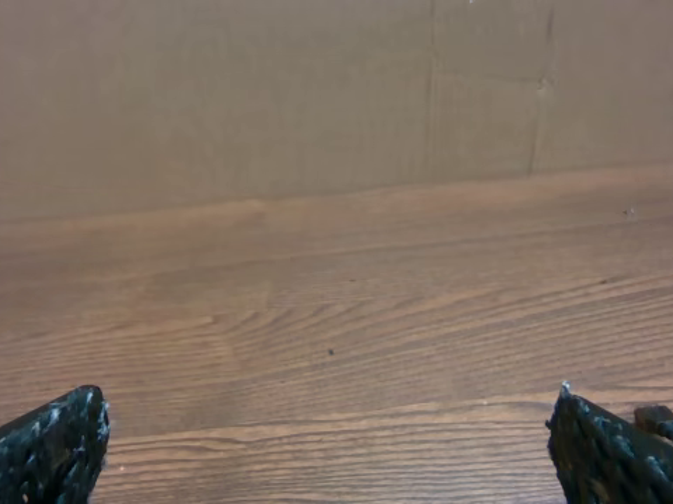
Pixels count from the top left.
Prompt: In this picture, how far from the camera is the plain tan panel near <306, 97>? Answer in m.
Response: 0.56 metres.

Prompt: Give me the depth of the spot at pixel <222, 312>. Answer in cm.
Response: 41 centimetres or so.

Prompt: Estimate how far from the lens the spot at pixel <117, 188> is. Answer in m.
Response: Somewhere near 0.60 metres.

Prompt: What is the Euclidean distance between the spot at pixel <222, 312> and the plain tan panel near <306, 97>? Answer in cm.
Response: About 30 centimetres.

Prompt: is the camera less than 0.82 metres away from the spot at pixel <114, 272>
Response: yes

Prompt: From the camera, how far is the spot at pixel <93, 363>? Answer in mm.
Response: Looks like 360 millimetres.

